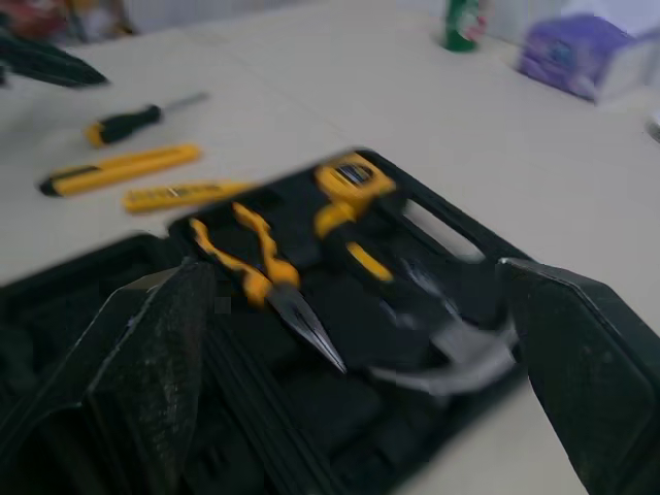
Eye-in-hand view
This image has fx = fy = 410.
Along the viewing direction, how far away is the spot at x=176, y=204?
33.7 cm
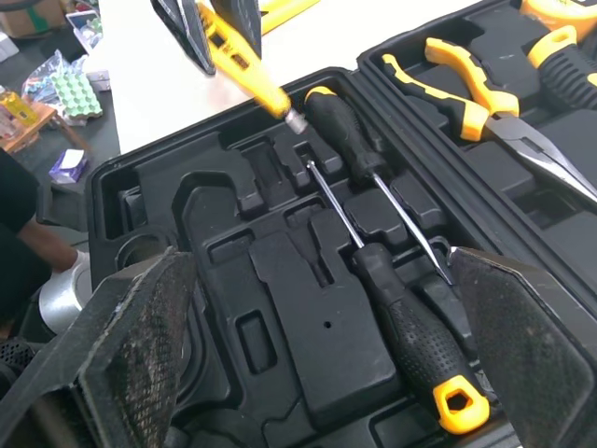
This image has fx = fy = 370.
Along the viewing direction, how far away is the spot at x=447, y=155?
19.8 cm
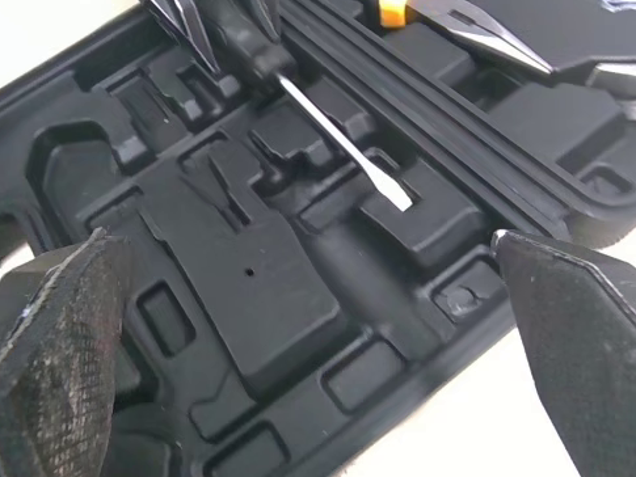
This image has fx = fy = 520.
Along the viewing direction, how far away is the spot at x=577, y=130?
19.4 cm
